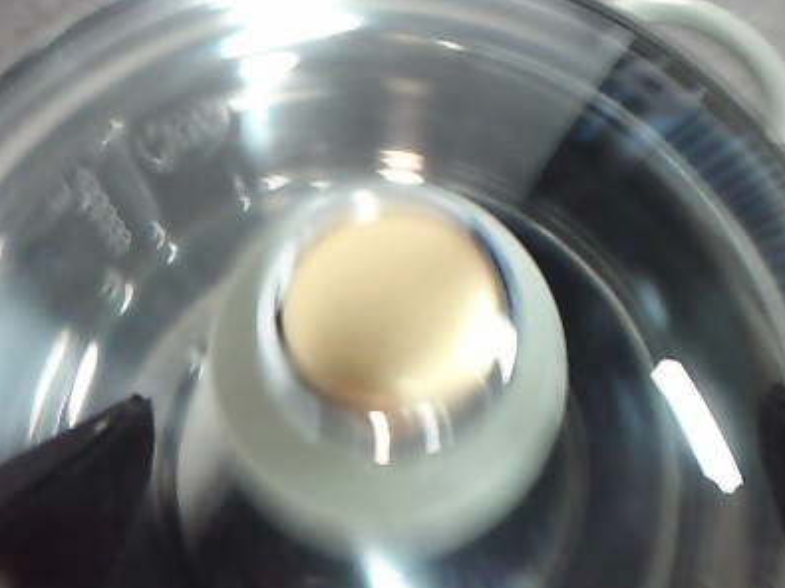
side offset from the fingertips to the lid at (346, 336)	left 2.0 cm
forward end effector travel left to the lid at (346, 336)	2.9 cm
